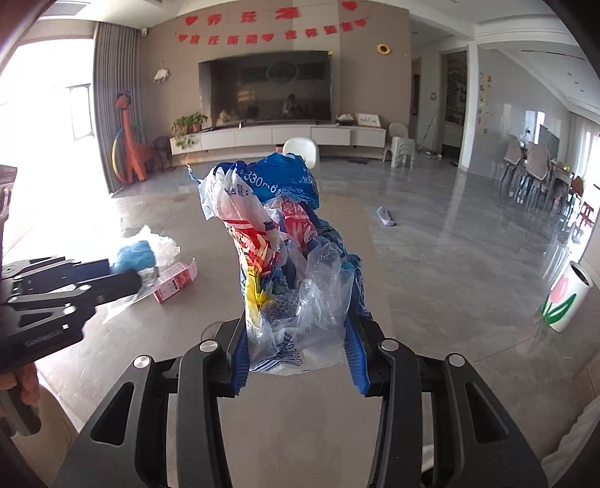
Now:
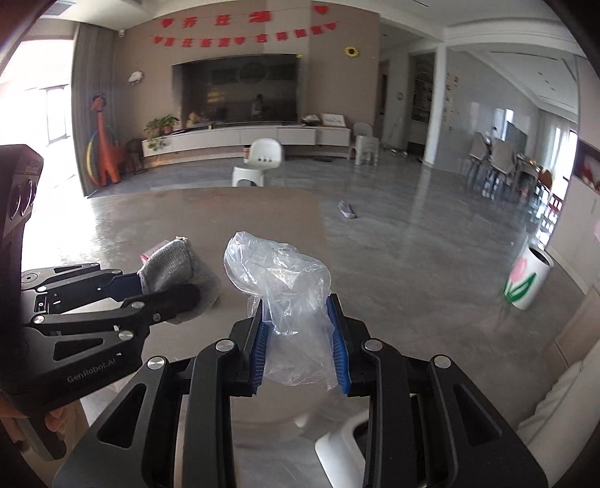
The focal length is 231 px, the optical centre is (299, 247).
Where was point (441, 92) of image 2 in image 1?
[475, 93]
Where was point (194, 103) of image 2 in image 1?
[223, 101]
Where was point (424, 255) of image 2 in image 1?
[466, 269]
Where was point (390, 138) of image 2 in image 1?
[424, 140]
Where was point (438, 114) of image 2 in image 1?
[472, 116]
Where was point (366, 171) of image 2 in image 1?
[402, 174]
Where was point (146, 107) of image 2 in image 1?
[174, 105]
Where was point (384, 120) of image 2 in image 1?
[418, 121]
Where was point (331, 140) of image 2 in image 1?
[366, 141]
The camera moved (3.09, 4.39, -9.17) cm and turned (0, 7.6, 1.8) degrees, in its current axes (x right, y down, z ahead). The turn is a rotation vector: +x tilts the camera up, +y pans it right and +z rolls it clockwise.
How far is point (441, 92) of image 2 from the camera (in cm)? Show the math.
Same point in image 1: (475, 93)
Lens distortion: too large to triangulate
Depth ≈ 246.6 cm
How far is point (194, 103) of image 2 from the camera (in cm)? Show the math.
Same point in image 1: (223, 101)
Lens distortion: too large to triangulate
Depth ≈ 221.1 cm
